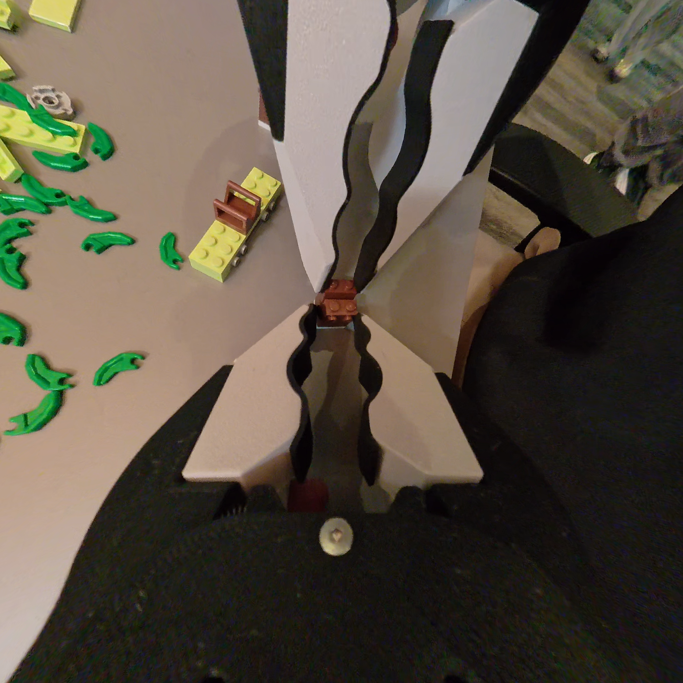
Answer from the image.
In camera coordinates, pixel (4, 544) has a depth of 9.8 centimetres.
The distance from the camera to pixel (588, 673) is 3.7 centimetres.
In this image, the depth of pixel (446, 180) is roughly 10.3 centimetres.
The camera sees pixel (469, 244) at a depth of 20.5 centimetres.
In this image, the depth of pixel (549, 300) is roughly 17.5 centimetres.
